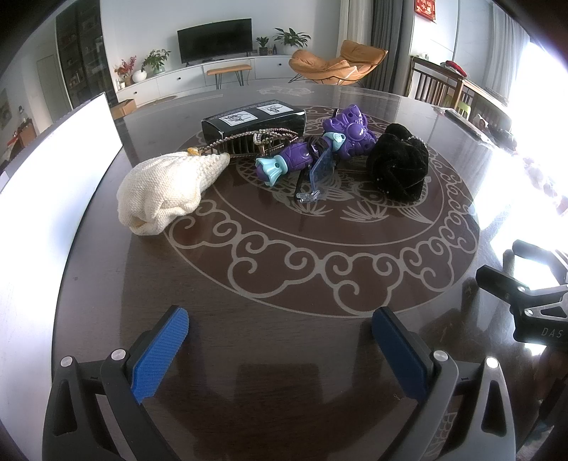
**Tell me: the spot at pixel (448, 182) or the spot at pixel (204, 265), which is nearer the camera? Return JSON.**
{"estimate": "spot at pixel (204, 265)"}

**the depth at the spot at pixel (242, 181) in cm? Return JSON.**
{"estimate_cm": 18.1}

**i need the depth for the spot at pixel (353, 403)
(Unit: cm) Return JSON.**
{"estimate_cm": 8.5}

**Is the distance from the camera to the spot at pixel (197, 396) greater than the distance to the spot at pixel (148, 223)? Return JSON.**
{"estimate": false}

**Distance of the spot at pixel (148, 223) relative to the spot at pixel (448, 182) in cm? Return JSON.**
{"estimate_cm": 30.1}

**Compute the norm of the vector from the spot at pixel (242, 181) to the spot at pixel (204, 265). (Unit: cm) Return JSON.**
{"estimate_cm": 8.5}

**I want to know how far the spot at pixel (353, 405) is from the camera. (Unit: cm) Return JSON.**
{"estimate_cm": 8.5}

